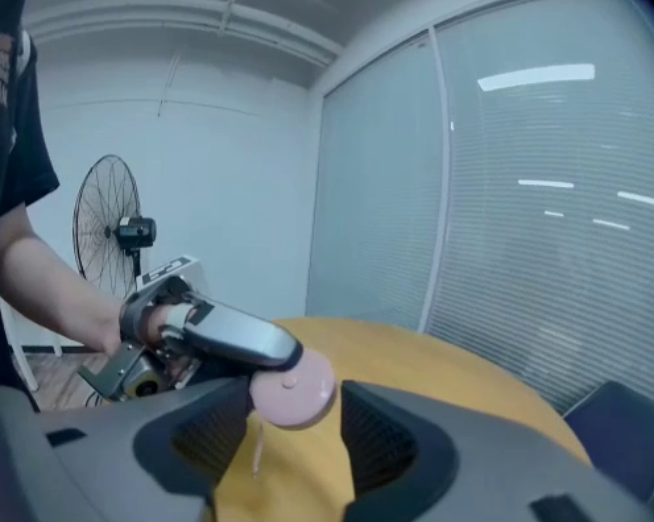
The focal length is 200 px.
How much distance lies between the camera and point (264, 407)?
0.090 metres

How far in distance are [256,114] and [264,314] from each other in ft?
5.751

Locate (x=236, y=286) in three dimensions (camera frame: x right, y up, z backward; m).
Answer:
(-0.710, -0.197, -1.444)

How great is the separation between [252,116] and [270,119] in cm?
16.1

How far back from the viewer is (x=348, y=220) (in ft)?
4.478

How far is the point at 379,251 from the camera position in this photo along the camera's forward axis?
1.156 m

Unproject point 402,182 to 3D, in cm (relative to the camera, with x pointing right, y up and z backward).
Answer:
(40.9, 42.0, -102.6)

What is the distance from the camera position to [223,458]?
6.0 centimetres

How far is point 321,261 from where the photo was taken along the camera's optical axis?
63.31 inches

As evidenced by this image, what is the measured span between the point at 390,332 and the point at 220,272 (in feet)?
4.123

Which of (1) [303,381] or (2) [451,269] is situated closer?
(1) [303,381]

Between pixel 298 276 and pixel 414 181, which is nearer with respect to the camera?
pixel 414 181

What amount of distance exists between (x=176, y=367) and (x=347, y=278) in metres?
1.270

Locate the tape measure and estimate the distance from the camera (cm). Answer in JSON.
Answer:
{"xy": [292, 397], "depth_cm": 9.2}

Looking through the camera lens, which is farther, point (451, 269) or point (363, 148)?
point (363, 148)

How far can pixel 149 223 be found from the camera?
29.14 inches

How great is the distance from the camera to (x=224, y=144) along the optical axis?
1.351 metres

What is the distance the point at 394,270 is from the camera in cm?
106.1
